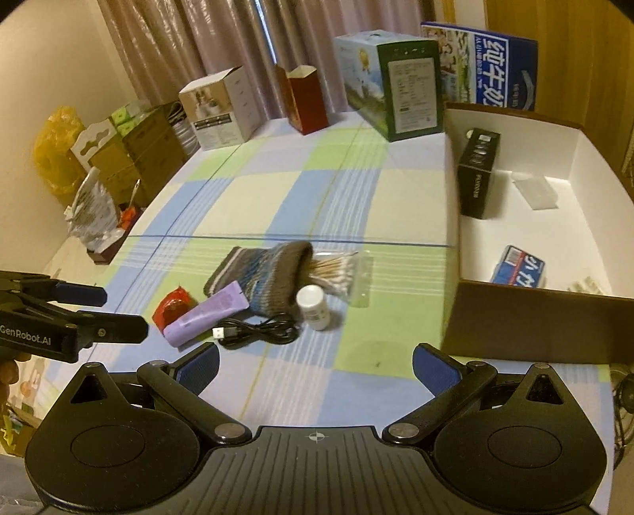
**Question:** To stop the red packet @ column 172, row 309 from being pushed sideways into the white bottle @ column 313, row 307, which side of the red packet @ column 172, row 309 should a stopper go on, left or right, as the camera sees it?
**Answer:** right

**Question:** When the red packet @ column 172, row 309 is pulled away from the striped knitted sock @ column 270, row 273, which side of the red packet @ column 172, row 309 goes last, right or left?
**Answer:** right

**Question:** If you covered the half of the photo that does show the black carton @ column 478, row 174, which half would stay visible, right or left?
**Answer:** left

**Question:** A person faces the camera. To push the blue packet @ column 521, row 267 toward the purple tube, which way should they slide it, their right or left?
**Answer:** right

**Question:** The purple tube would end up on which side, left or right, if the picture were turned through 180°?
**Answer:** right

**Question:** Which way in the image should the white bottle @ column 313, row 307 be dragged so it ends up nearer the blue packet @ column 521, row 267, left or right?
**Answer:** right

